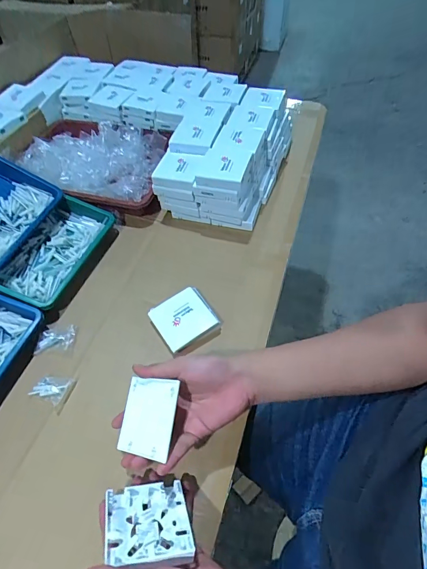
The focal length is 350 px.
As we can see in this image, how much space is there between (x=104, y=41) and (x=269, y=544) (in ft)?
4.619

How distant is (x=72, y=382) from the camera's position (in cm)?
51.1

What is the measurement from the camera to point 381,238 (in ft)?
5.442

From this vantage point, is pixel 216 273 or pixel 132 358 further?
pixel 216 273

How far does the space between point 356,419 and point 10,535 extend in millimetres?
437

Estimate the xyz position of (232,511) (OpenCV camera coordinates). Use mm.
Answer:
(56, 656, 1004)

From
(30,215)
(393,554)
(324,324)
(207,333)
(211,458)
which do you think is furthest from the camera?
(324,324)

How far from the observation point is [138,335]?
56.7cm

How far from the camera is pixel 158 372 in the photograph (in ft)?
1.365

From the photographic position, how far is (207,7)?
1.310 metres

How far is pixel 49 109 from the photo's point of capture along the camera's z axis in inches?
31.41

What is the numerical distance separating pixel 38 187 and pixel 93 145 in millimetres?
156

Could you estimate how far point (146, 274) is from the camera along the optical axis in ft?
2.114

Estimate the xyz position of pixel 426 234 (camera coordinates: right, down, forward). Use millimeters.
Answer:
(1024, -240, 1670)

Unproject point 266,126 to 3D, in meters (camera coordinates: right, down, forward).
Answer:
(0.103, -0.308, 0.676)

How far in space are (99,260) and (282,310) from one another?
912mm

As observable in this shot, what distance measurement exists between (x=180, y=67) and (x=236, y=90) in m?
0.197

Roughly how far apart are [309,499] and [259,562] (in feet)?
2.584

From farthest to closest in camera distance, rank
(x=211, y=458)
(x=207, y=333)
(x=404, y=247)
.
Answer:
(x=404, y=247) → (x=207, y=333) → (x=211, y=458)

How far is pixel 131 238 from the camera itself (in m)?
0.676

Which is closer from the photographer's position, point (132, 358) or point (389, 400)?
point (389, 400)

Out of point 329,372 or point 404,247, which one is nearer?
point 329,372

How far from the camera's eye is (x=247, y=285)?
65.5cm
